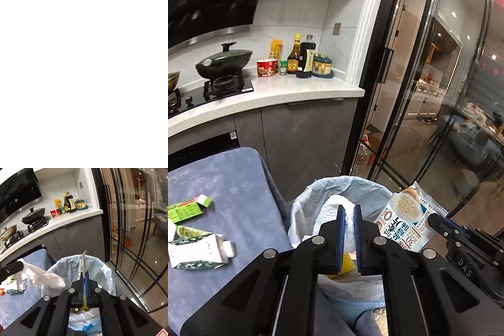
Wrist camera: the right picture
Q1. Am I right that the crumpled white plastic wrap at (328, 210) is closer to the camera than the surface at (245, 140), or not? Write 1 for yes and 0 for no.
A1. 1

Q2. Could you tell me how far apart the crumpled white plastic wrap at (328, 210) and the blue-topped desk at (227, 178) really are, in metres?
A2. Approx. 0.297 m

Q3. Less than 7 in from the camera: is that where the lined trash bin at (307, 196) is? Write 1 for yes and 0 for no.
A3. 0

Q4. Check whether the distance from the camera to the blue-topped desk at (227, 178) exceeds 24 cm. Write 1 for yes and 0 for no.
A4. 1

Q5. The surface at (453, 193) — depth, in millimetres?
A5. Approx. 557 mm

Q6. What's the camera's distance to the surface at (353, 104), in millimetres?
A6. Approx. 813 mm

